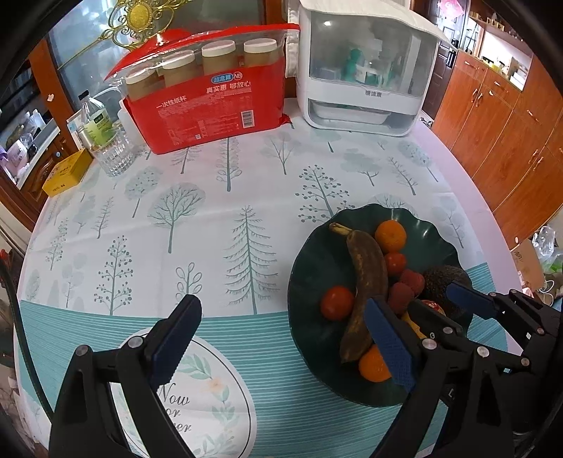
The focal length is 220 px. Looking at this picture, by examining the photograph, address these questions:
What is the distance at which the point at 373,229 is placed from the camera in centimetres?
25.3

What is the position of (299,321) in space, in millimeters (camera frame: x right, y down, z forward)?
(19, 79, 198)

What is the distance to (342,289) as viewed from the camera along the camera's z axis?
0.676ft

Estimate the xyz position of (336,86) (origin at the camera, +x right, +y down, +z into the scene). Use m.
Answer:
(0.095, -0.255, 0.289)

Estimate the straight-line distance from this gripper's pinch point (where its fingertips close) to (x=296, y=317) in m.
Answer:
0.081

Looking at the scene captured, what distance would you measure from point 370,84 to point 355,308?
0.361 meters

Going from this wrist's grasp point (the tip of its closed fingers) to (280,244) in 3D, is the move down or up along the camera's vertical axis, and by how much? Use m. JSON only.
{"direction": "up", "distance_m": 0.028}

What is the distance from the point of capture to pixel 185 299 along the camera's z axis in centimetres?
10.3

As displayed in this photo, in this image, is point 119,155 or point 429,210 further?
point 119,155

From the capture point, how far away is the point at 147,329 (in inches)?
8.35

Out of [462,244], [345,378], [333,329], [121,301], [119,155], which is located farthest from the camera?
[119,155]

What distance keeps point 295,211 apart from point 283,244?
0.171 ft

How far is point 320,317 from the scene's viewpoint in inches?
8.17

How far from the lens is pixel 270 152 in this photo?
1.165ft

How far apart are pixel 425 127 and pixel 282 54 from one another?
418 millimetres

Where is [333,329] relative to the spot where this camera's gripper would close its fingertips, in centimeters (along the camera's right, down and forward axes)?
(5.5, 5.7, 7.2)

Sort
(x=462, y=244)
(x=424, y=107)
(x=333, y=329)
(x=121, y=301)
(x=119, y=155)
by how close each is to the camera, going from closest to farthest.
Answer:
(x=333, y=329), (x=121, y=301), (x=462, y=244), (x=119, y=155), (x=424, y=107)

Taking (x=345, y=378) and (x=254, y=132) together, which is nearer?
(x=345, y=378)

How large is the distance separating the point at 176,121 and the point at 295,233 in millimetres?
288

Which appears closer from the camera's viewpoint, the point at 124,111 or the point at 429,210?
the point at 429,210

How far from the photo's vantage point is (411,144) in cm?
37.7

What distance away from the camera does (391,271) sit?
0.720 feet

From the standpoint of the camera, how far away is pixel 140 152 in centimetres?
38.9

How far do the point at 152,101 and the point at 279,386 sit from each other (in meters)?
0.435

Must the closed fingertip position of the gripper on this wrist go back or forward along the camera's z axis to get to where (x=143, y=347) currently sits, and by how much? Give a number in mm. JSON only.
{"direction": "back", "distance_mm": 65}

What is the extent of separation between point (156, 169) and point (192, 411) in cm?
39.6

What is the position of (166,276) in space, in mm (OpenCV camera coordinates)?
(-145, 48, 247)
